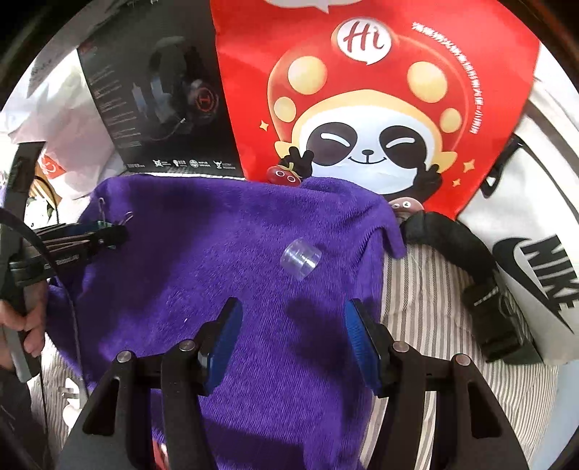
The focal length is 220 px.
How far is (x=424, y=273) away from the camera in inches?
6.88

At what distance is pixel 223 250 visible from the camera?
0.184 metres

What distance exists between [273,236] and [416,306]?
0.136m

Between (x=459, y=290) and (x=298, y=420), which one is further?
(x=459, y=290)

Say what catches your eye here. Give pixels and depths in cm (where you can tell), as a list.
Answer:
- small clear cap (301, 257)
- red bag (380, 90): 11.0 cm

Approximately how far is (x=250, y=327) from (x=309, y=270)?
2.38 inches

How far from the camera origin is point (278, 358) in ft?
0.456

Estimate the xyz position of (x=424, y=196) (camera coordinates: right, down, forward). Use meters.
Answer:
(0.117, -0.044, 0.172)

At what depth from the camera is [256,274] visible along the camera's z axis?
0.172m

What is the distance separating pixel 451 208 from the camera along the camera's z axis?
174 mm

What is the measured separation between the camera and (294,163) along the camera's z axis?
176 mm

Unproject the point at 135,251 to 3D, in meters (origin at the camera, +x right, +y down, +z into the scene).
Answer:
(-0.162, 0.006, 0.185)

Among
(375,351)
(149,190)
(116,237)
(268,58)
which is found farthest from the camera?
(149,190)

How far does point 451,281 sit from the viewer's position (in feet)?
0.552

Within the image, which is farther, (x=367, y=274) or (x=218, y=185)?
(x=218, y=185)

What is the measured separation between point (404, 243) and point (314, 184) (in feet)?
0.299

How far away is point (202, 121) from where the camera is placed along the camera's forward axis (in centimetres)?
17.8

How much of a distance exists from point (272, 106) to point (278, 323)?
15.9 cm
